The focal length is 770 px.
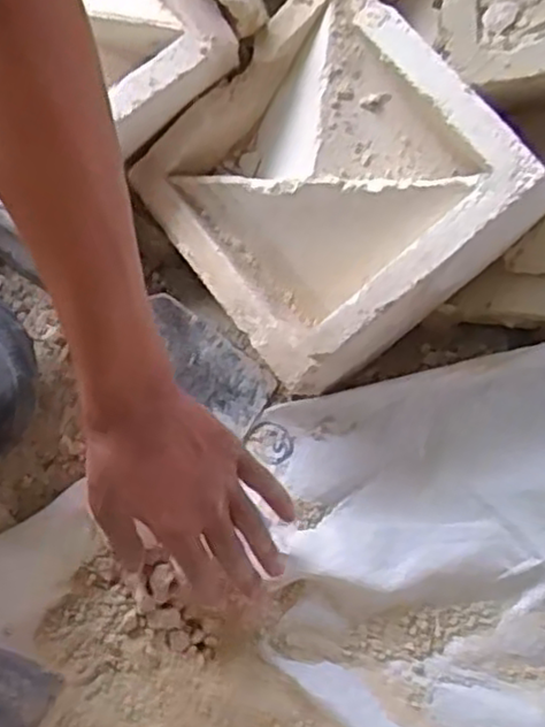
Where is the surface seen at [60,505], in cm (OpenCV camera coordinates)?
(-14.6, 9.8, 51.3)

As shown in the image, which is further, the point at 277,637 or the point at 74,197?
the point at 277,637

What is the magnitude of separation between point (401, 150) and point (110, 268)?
21.7 centimetres

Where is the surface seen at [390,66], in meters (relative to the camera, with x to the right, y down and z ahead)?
(0.070, -0.179, 0.481)

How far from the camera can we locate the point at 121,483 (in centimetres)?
43.1

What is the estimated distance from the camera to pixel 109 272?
15.00 inches

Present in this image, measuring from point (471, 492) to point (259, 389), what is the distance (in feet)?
0.55

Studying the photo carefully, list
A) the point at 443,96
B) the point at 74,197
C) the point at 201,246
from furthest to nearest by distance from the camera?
the point at 201,246
the point at 443,96
the point at 74,197

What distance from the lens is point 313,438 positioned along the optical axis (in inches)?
21.99

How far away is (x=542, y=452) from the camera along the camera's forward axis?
0.56m

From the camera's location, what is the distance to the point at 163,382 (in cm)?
41.3

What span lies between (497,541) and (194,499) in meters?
0.23

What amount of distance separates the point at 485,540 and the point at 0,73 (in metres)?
0.42

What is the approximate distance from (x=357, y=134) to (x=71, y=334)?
0.23 meters

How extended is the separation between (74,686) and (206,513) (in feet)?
0.61

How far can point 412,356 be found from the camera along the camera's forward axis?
0.58 meters

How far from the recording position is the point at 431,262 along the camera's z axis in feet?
1.52

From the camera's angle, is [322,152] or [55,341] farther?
[55,341]

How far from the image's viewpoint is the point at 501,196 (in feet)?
1.48

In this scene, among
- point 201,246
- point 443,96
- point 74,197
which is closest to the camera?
point 74,197

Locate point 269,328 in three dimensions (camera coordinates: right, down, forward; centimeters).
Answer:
(-0.2, -2.2, 49.9)

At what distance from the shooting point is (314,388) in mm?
512
